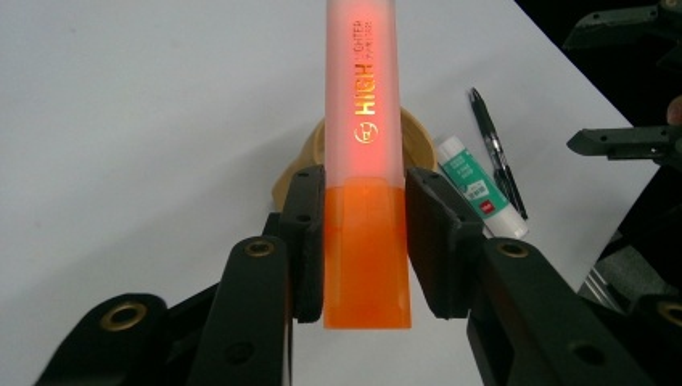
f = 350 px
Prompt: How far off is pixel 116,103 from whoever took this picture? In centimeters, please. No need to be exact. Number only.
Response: 23

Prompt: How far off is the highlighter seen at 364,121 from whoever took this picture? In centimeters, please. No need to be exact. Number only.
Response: 10

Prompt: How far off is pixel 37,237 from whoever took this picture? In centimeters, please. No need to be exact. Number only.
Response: 19

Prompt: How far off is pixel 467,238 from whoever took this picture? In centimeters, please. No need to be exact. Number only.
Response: 7

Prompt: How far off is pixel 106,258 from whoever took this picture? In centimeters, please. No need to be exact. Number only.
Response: 20

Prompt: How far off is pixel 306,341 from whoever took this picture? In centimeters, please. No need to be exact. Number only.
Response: 21

